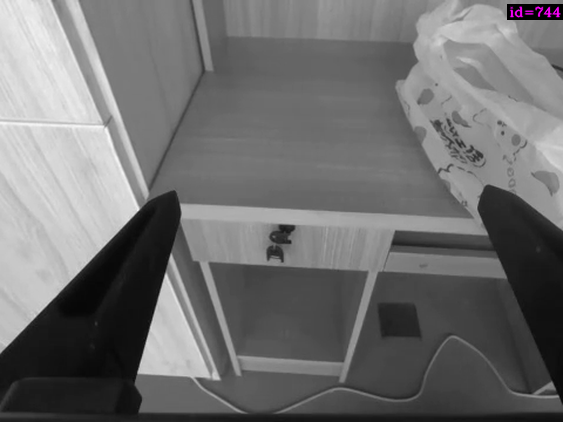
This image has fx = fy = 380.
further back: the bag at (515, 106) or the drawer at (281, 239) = drawer
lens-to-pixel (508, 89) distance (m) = 0.549
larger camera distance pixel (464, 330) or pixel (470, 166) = pixel (464, 330)
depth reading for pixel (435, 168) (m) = 0.493
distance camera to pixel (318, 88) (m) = 0.678
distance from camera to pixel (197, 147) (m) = 0.572
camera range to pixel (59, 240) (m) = 0.576
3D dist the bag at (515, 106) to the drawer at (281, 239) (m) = 0.312
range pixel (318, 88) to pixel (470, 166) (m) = 0.309
